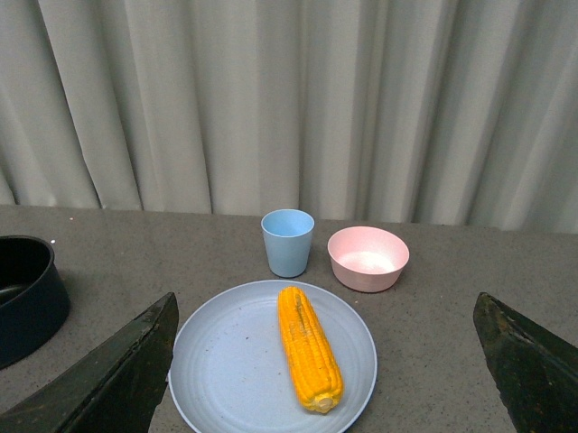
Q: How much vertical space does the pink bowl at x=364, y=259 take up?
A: I'd say 44 mm.
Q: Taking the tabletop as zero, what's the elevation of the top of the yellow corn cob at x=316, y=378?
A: It reaches 56 mm.
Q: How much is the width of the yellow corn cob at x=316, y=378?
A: It measures about 47 mm.
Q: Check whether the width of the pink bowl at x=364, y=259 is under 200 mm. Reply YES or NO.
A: YES
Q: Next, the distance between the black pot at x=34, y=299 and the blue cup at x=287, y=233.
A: Around 341 mm, point to point.
